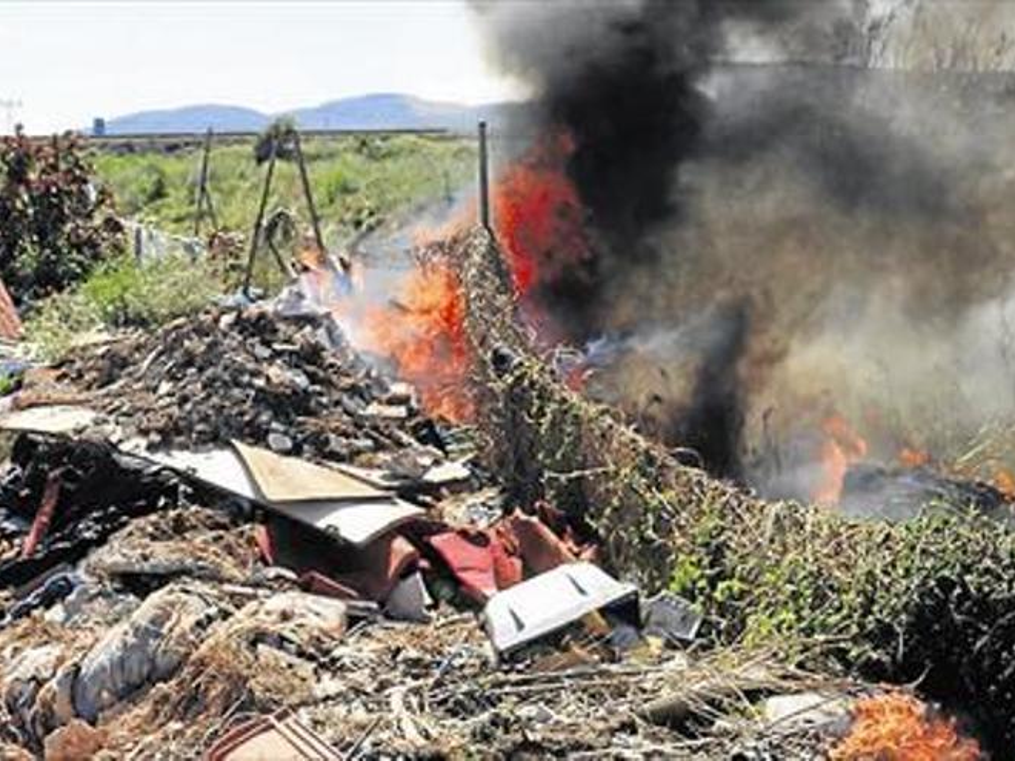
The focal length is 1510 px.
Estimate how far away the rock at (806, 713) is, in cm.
568.0
